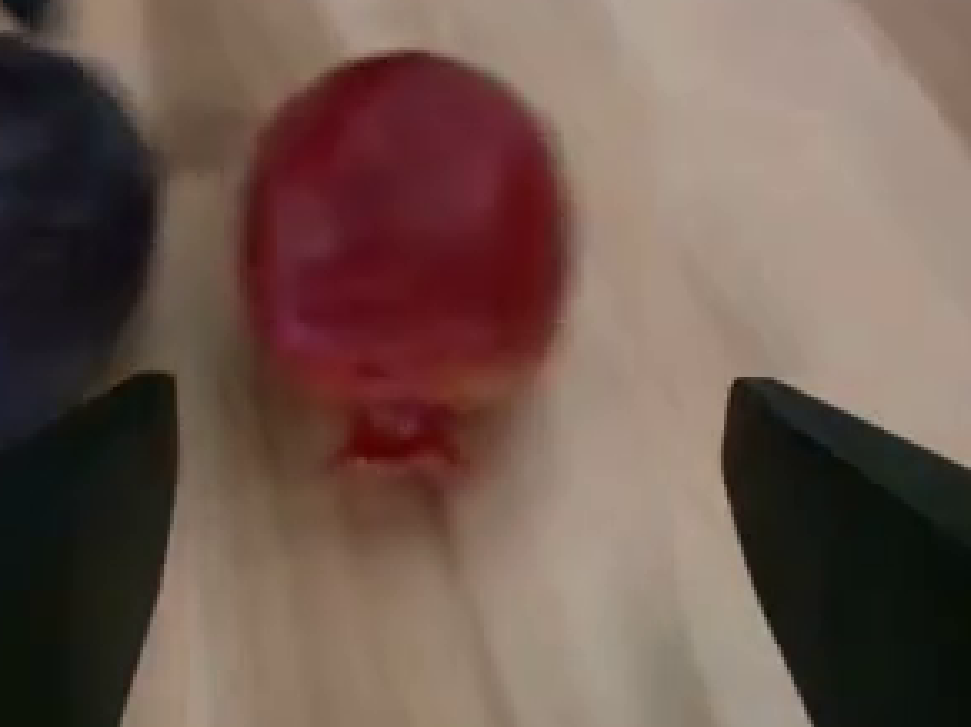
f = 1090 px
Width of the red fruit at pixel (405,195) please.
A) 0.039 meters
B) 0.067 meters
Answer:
A) 0.039 meters
